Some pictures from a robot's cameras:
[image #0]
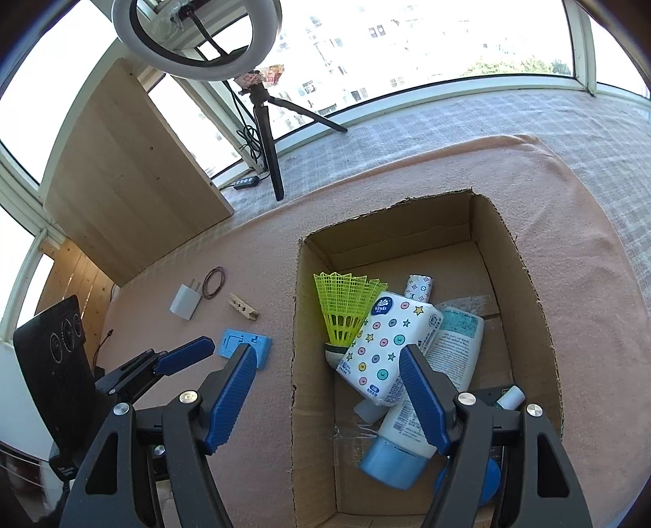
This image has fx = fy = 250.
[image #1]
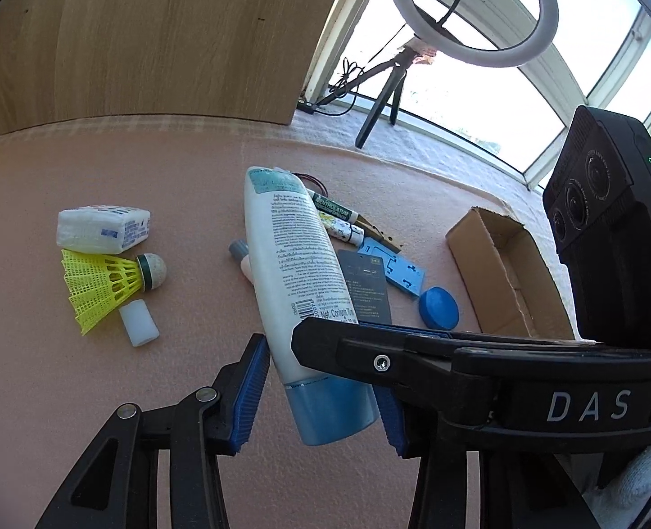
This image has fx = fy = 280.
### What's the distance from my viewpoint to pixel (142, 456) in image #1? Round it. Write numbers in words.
five centimetres

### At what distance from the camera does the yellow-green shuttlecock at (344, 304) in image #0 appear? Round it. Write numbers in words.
twenty centimetres

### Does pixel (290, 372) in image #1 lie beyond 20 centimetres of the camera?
no

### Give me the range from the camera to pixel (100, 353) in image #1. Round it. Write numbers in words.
fourteen centimetres

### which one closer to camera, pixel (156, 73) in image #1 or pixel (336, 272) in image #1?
pixel (336, 272) in image #1

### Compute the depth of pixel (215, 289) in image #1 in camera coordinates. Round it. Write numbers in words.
twenty-one centimetres

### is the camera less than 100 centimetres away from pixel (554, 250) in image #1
yes

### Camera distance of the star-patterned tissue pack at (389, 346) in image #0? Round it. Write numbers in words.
sixteen centimetres

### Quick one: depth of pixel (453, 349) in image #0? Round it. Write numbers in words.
sixteen centimetres

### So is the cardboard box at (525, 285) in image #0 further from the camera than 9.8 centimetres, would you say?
yes

